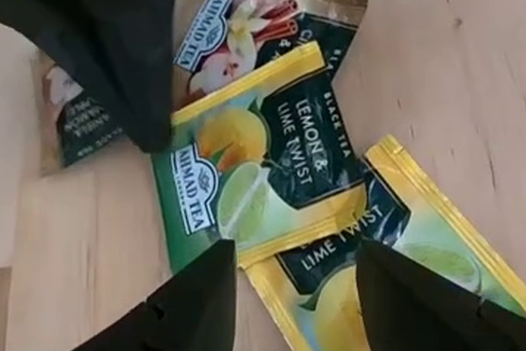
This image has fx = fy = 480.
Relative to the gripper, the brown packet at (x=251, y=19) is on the left.
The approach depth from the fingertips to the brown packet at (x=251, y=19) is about 0.095 m.
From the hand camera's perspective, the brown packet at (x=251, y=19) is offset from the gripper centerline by 0.047 m up.
